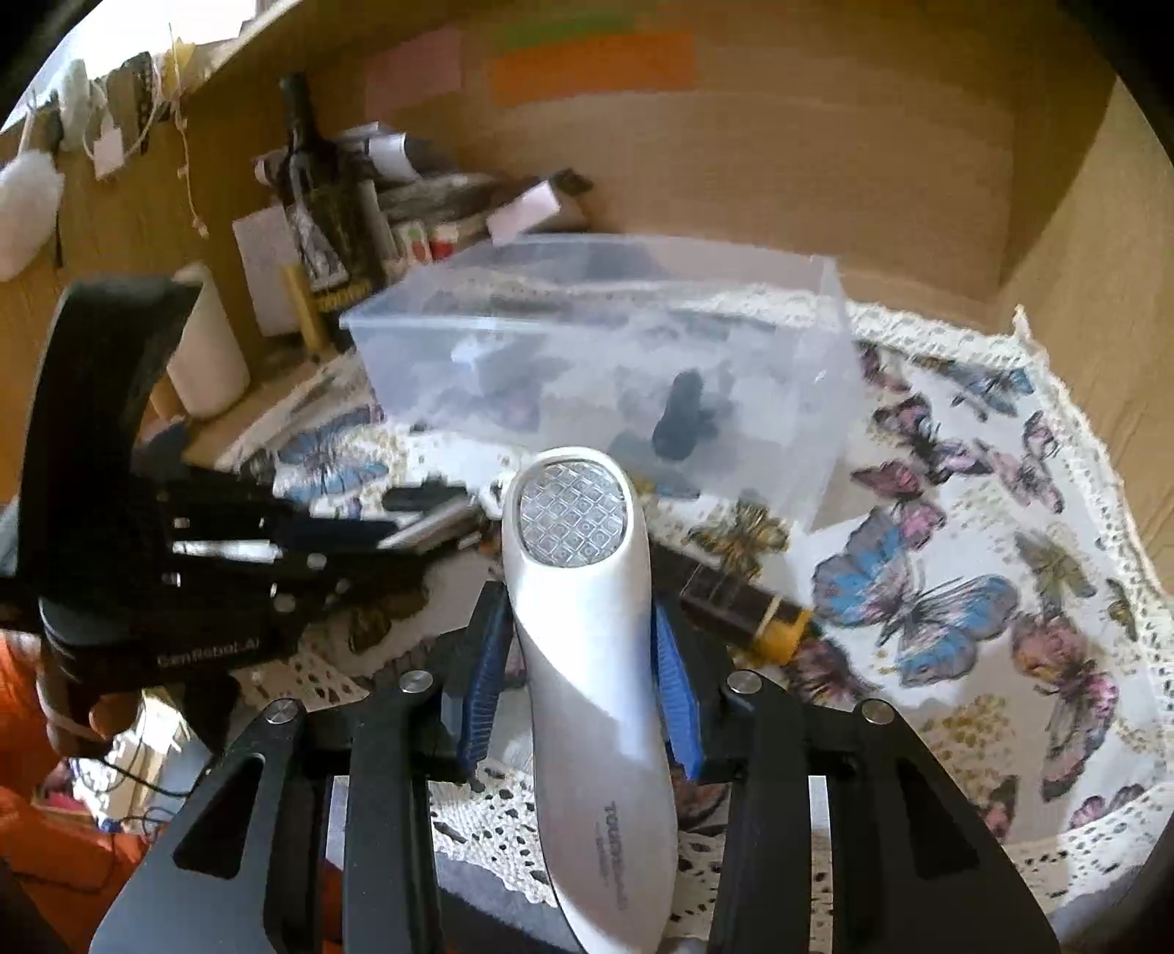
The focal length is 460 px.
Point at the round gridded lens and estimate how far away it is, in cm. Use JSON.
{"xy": [573, 523], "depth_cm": 10.6}
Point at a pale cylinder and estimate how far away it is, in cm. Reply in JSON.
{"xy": [210, 353], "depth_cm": 32.4}
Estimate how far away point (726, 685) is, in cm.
7.6
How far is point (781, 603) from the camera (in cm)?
14.3
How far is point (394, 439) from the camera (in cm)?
25.5
